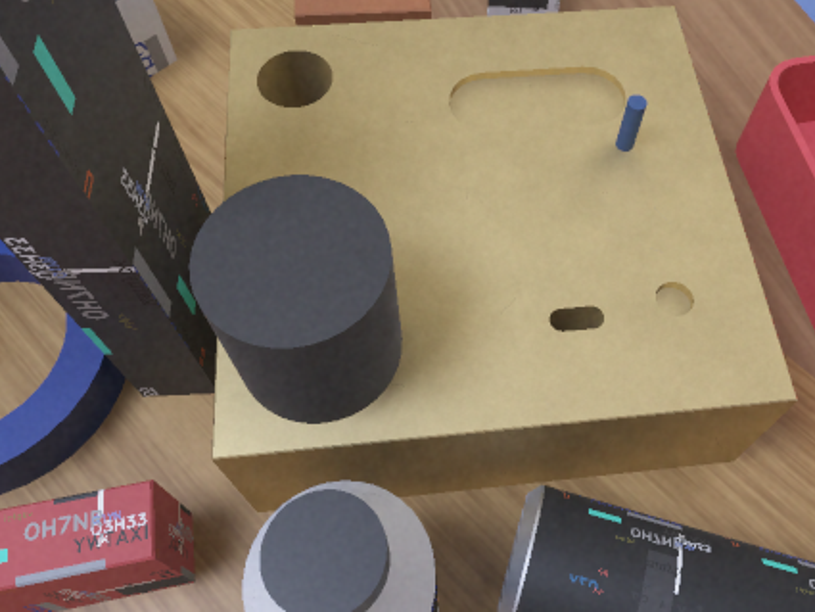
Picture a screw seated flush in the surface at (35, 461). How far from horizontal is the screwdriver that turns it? 0 deg
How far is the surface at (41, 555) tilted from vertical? 90 deg
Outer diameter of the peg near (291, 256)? 0.052 metres
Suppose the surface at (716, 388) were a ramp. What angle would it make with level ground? 0 deg
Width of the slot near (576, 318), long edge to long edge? 0.008 metres
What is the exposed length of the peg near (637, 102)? 0.024 metres
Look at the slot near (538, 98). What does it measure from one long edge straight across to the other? 0.030 metres
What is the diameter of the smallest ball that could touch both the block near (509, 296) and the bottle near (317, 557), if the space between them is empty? 0.012 metres
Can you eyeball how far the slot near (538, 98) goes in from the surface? 0.004 metres
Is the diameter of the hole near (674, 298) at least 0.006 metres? yes
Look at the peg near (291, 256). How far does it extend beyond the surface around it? 0.057 metres
